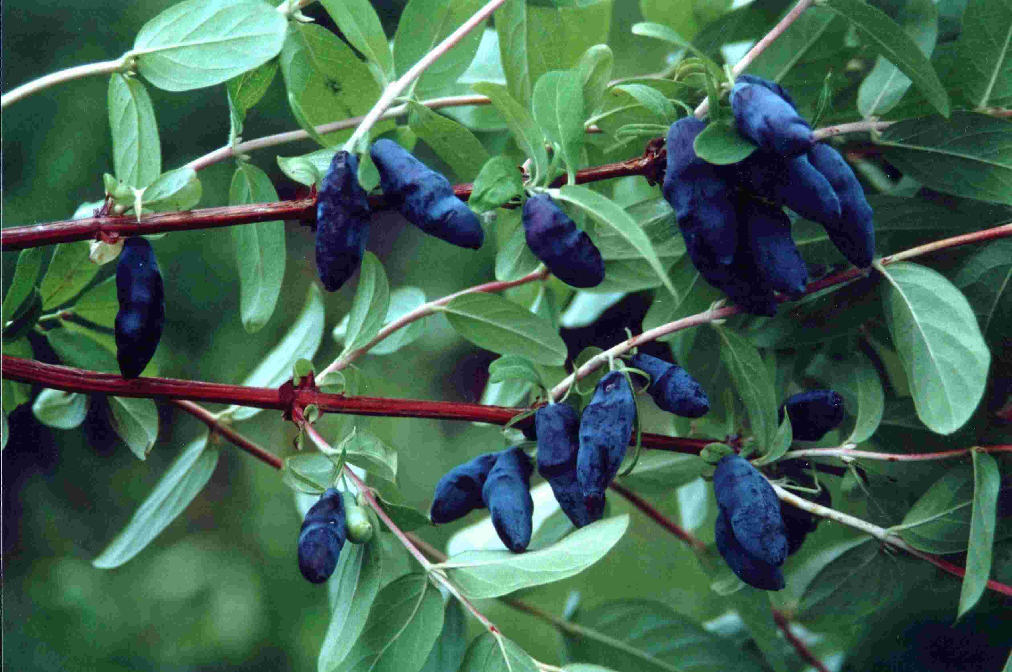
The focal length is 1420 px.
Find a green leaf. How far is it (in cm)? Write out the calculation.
Position in the image: (532, 563)
Endpoints: (454, 581), (628, 526)
Apparent size = sqrt((628 - 454)^2 + (581 - 526)^2) = 182 px
Real size ≈ 2.9 cm
Distance = focal length * real size / apparent size = 1420 * 2.9 / 182 = 22.6 cm
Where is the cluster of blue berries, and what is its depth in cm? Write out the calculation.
Position in the image: (758, 196)
Endpoints: (732, 89), (797, 295)
Apparent size = sqrt((797 - 732)^2 + (295 - 89)^2) = 216 px
Real size ≈ 3.2 cm
Distance = focal length * real size / apparent size = 1420 * 3.2 / 216 = 21.0 cm
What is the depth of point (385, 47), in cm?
23.6
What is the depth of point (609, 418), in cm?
21.7
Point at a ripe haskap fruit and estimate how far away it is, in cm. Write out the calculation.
Position in the image: (699, 199)
Endpoints: (677, 120), (718, 284)
Apparent size = sqrt((718 - 677)^2 + (284 - 120)^2) = 169 px
Real size ≈ 2.5 cm
Distance = focal length * real size / apparent size = 1420 * 2.5 / 169 = 21.0 cm
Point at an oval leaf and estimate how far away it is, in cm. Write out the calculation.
Position in the image: (163, 503)
Endpoints: (105, 569), (212, 447)
Apparent size = sqrt((212 - 105)^2 + (569 - 447)^2) = 162 px
Real size ≈ 3.2 cm
Distance = focal length * real size / apparent size = 1420 * 3.2 / 162 = 28.0 cm
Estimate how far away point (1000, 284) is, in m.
0.243
